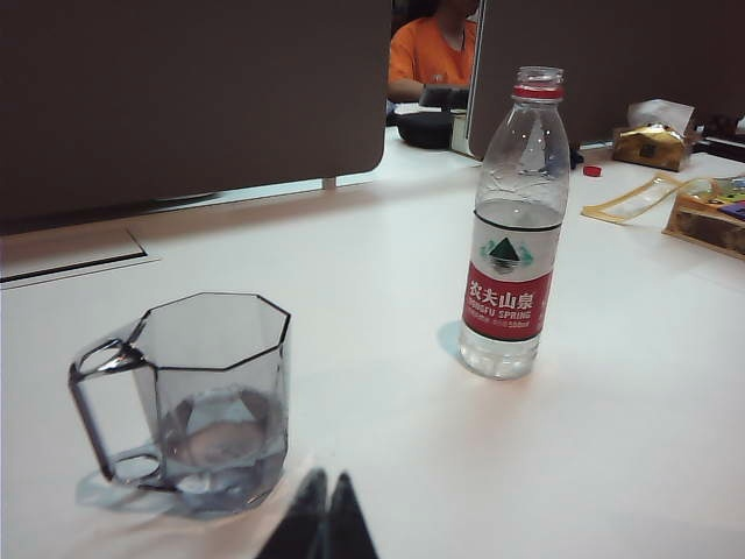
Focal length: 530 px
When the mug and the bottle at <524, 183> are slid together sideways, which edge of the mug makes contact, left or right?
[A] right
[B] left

A

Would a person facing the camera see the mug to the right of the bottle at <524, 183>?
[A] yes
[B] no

A

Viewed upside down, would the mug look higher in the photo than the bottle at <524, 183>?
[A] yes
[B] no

A

